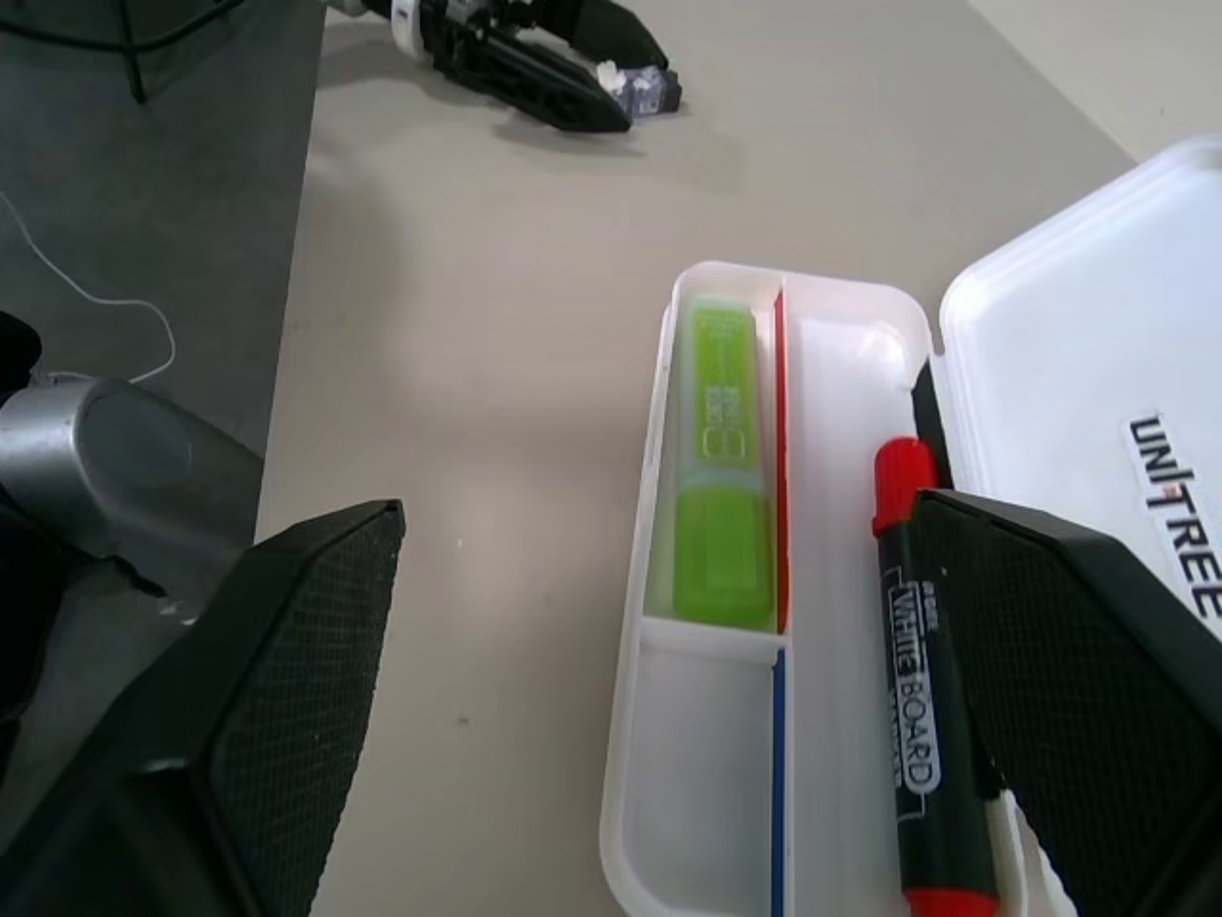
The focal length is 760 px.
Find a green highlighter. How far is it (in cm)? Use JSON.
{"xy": [722, 533], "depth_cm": 20.1}
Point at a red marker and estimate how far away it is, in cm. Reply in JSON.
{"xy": [948, 879], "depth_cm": 15.2}
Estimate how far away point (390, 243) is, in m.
0.293
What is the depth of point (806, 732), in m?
0.181
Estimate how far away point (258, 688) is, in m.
0.061
